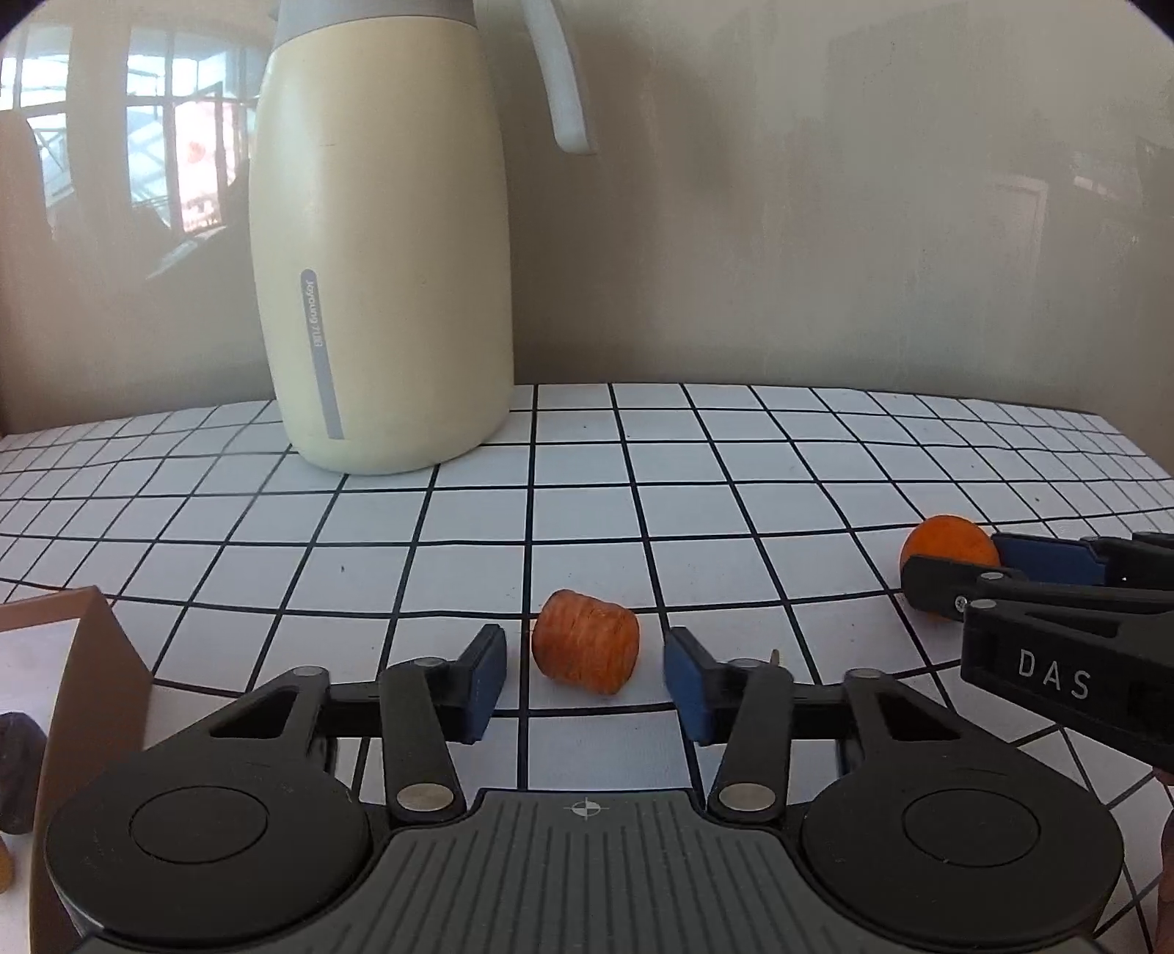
Question: Which direction, left or right, in the image should the small orange fruit at (952, 538) be carried to place it onto the ridged reddish-brown fruit at (585, 641)?
Answer: left

Question: For someone facing the camera, would it be right to tell them the small orange fruit at (952, 538) is on their right compared to the ridged reddish-brown fruit at (585, 641)?
Answer: no

